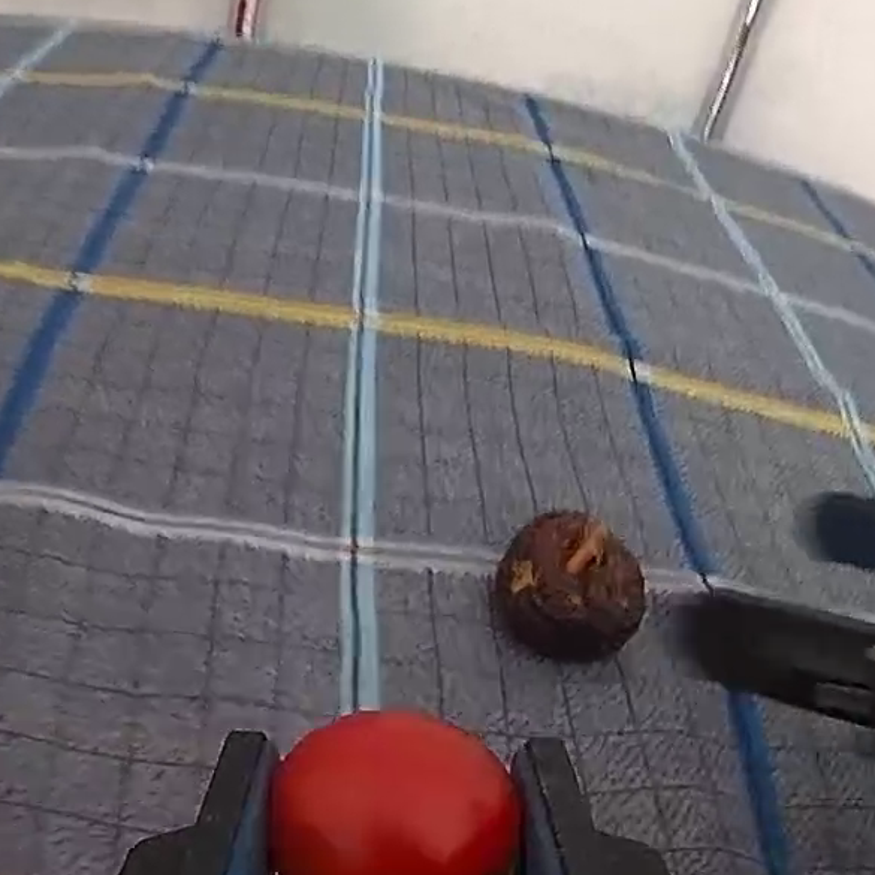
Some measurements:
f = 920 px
For an observer way out past the dark brown round fruit at (569, 587) and the red tomato at (392, 832), facing the camera, which would be the foreground object, the dark brown round fruit at (569, 587) or the red tomato at (392, 832)?
A. the dark brown round fruit
B. the red tomato
Answer: A.
If a laser pointer held at the red tomato at (392, 832) put its dot on the dark brown round fruit at (569, 587), in which direction across the image was it shining, right or left?
A. right
B. left
Answer: A.
To crop away whatever lies beyond the dark brown round fruit at (569, 587), on the side opposite the red tomato at (392, 832), which edge of the image would you trim, left or right?
A. left
B. right
Answer: B.
